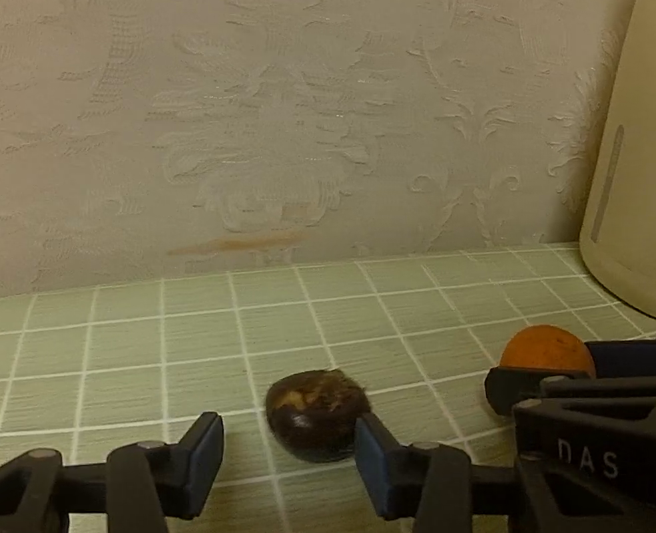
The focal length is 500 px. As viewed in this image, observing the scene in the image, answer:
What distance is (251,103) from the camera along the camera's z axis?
0.27 meters

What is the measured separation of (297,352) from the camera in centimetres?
22.8

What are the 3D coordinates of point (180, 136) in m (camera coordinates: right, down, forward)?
(-0.082, -0.074, 0.265)

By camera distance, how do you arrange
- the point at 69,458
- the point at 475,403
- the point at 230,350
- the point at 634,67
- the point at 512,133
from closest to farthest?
the point at 69,458, the point at 475,403, the point at 230,350, the point at 634,67, the point at 512,133

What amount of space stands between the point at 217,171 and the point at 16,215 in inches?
4.96

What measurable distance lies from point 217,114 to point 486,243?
0.702ft

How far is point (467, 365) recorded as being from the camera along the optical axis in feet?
0.74

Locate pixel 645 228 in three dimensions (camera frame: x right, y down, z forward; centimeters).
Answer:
(19.5, -2.7, 25.9)

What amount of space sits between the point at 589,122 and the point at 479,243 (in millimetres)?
132

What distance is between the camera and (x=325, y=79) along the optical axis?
0.898 ft

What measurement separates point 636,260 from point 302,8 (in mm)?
248

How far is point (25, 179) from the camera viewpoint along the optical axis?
24.6cm

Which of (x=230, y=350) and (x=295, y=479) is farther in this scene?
(x=230, y=350)

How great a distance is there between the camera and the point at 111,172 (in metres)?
0.26

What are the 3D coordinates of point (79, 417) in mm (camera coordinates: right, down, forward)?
(-103, 62, 181)

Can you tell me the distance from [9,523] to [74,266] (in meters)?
0.25

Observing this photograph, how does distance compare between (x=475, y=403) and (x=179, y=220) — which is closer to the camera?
(x=475, y=403)

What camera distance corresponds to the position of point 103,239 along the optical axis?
10.96 inches

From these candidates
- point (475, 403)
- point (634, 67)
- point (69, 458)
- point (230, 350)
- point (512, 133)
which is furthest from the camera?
point (512, 133)

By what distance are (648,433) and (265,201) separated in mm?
253

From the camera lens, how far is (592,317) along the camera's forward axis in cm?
26.9

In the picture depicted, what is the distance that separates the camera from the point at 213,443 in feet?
0.43

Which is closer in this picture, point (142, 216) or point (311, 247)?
point (142, 216)
